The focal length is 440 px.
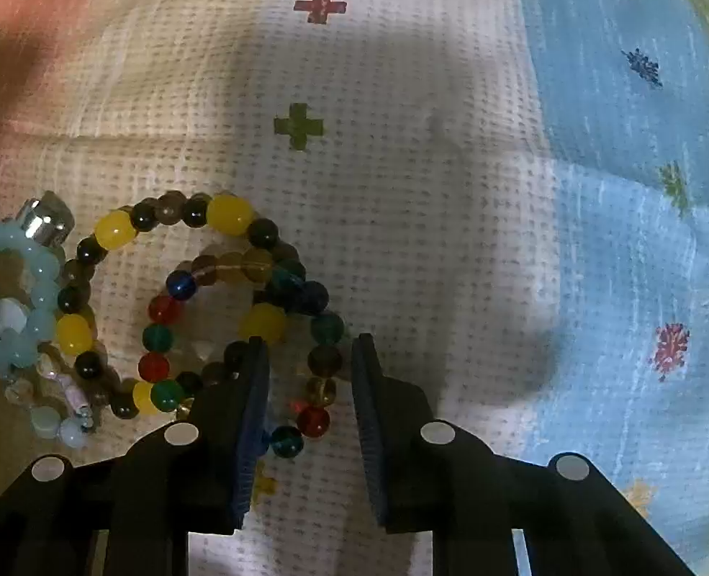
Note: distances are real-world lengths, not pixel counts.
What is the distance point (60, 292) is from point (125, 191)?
0.138ft

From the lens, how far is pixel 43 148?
0.134m

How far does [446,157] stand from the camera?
0.132 meters

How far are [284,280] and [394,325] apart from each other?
3.4 cm

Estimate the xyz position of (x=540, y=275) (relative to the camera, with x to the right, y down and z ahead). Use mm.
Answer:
(57, -3, 126)

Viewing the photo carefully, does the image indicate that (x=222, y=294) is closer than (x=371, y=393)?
No

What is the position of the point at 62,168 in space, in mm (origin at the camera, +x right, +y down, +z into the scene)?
(-107, -42, 134)

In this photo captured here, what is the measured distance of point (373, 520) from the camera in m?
0.119

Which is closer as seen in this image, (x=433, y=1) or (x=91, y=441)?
(x=91, y=441)

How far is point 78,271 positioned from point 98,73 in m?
0.082

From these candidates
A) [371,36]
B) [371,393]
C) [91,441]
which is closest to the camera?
[371,393]

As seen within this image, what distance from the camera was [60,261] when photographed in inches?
5.09

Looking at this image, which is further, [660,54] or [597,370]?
[660,54]

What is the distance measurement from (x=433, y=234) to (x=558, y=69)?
3.41 inches

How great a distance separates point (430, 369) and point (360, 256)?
0.039 meters

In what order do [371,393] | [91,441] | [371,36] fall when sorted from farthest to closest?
[371,36]
[91,441]
[371,393]

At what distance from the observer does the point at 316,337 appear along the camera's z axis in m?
0.125

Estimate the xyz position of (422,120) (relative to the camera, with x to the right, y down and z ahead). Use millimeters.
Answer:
(23, -53, 135)

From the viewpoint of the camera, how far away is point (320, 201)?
5.23 inches

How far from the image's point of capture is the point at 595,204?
131 mm

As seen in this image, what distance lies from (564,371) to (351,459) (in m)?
0.068

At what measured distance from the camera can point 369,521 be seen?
0.390ft

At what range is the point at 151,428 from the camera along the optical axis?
0.123m
